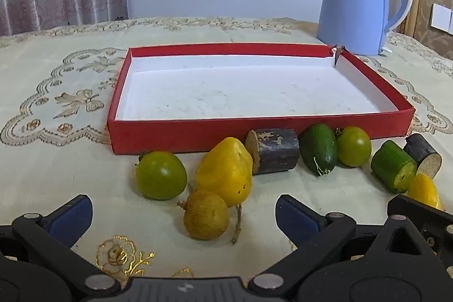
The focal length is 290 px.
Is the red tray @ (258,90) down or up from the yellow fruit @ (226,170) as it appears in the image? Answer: up
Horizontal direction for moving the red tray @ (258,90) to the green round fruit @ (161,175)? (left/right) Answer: left
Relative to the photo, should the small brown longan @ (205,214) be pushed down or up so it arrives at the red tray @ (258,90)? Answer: up
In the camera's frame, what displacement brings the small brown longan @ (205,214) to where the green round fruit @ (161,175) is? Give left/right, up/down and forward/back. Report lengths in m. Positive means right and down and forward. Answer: -0.027, -0.018, +0.029
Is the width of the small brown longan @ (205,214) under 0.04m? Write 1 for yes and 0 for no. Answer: 1
